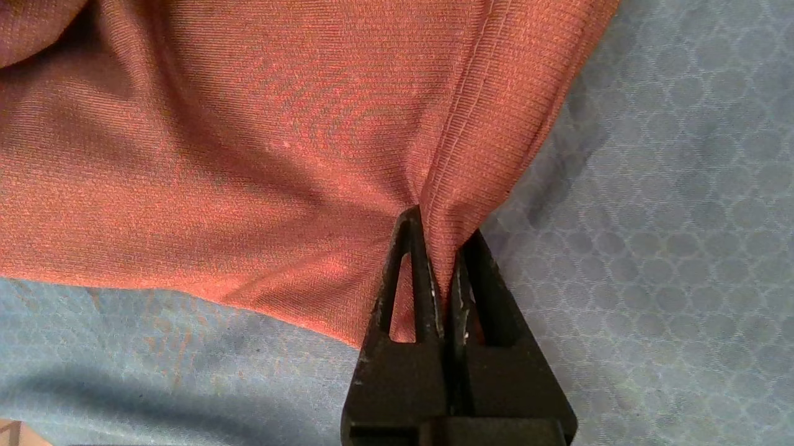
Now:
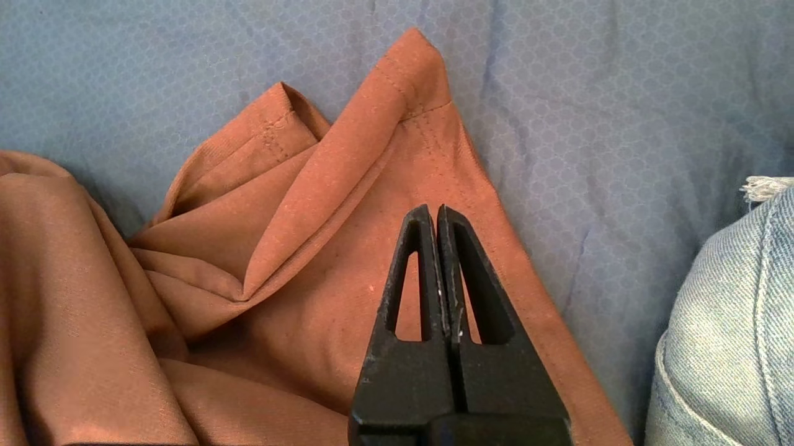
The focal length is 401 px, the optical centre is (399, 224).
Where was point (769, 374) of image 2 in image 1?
out of view
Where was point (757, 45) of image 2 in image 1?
out of view
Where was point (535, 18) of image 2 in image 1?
out of view
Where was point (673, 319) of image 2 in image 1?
out of view
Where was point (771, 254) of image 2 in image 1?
out of view
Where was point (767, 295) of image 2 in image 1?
out of view
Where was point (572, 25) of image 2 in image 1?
out of view
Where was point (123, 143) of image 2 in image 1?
out of view
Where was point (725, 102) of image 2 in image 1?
out of view
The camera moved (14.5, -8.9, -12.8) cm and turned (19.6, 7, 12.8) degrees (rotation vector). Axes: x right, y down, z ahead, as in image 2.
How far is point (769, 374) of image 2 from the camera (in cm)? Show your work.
Match in image 1: out of view, so can't triangulate
Depth by eye ≈ 15.1 cm
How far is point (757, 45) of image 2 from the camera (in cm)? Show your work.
Match in image 1: out of view, so can't triangulate
Depth by eye ≈ 19.7 cm
